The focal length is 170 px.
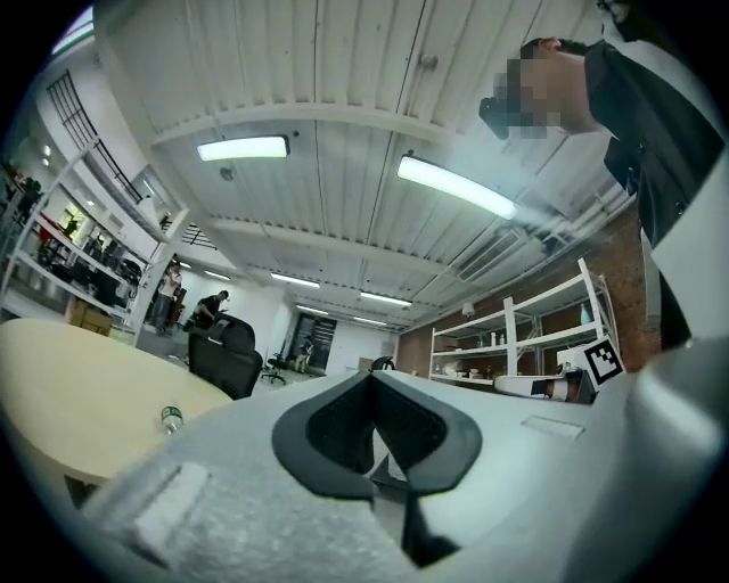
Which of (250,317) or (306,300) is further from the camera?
(306,300)

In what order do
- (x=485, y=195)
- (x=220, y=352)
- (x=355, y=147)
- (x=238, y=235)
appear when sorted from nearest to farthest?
(x=220, y=352) < (x=485, y=195) < (x=355, y=147) < (x=238, y=235)

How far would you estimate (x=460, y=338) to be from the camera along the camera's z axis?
3301 mm

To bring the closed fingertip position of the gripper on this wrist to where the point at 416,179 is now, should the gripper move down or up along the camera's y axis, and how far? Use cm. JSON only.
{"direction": "up", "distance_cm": 92.2}

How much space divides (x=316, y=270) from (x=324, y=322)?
1.836 metres

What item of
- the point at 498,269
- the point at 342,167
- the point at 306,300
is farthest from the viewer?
the point at 306,300

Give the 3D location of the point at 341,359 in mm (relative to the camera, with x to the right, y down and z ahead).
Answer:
(-755, 2251, 4895)

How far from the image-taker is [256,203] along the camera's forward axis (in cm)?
225.1

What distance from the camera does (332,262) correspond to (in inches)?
138.28

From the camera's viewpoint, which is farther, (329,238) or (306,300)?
(306,300)

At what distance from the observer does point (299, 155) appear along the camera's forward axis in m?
1.526

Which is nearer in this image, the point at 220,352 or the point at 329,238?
the point at 220,352

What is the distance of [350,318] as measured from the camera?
523.8cm

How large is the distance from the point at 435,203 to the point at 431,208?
99 millimetres

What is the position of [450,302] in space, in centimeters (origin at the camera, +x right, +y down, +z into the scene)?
(217.0, 45.3, 414.5)

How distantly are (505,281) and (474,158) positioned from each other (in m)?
2.017

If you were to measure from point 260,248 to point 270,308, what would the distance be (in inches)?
73.44

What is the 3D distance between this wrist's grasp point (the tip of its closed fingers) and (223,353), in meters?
1.011

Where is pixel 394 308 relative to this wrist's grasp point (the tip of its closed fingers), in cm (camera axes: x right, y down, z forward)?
(83.3, 63.4, 487.7)

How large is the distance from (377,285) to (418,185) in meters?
2.718

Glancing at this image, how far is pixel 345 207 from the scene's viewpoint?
215.6 cm

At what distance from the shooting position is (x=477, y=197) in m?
1.243

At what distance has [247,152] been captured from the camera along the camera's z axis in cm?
115.4

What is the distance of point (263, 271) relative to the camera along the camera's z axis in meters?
4.298

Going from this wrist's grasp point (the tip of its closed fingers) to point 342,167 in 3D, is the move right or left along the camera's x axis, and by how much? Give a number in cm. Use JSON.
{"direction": "left", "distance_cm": 26.6}

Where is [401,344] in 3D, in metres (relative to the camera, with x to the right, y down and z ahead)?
(1.187, 2.011, 5.522)

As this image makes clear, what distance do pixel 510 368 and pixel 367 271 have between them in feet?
9.600
